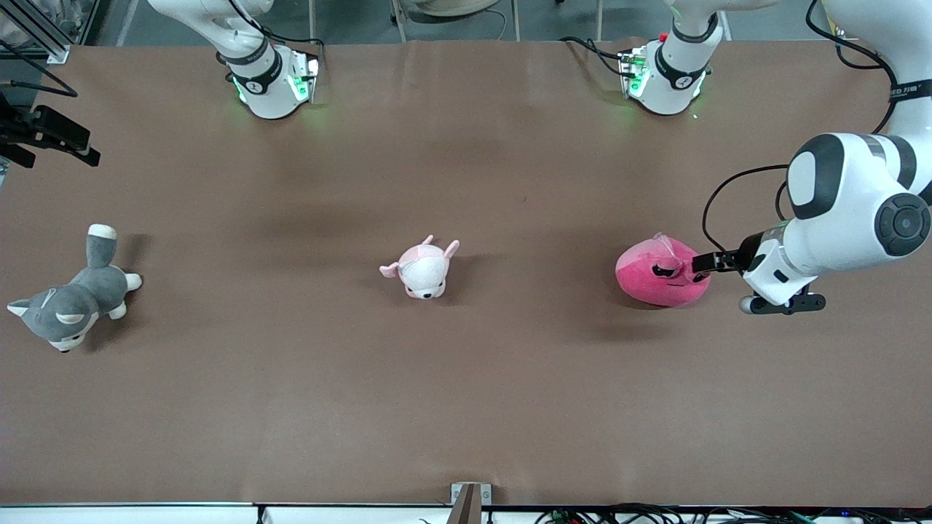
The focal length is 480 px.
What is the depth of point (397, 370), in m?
1.05
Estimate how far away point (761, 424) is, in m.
1.00
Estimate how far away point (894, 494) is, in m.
0.94
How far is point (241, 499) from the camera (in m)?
0.97
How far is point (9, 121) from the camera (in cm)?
54.7
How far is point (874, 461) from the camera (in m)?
0.96
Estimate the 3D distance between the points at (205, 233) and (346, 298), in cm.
40.0
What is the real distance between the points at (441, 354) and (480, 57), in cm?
83.0
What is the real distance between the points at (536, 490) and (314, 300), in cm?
63.6
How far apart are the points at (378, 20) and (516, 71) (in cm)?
150.4
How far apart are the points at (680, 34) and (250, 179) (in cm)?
108.2
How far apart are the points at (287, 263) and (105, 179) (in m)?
0.55
